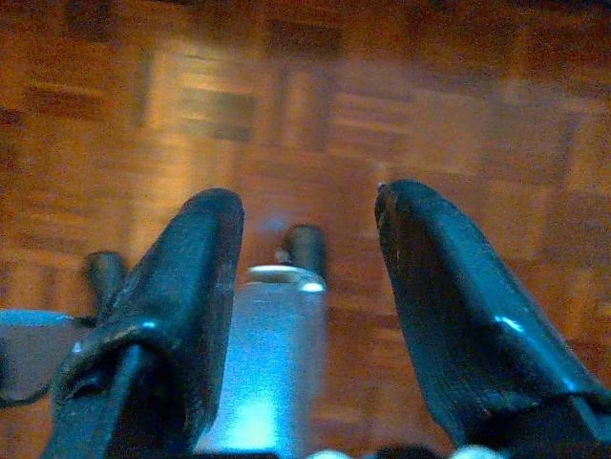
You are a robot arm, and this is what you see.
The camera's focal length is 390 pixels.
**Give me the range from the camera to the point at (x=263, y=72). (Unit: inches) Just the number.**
24.6

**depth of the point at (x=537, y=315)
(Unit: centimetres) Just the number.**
5.7

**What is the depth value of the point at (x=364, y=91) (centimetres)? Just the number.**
63.0

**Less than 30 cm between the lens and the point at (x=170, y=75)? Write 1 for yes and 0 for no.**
0

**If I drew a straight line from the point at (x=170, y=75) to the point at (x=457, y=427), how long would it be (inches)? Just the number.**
26.9

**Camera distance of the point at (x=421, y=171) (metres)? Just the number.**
0.642

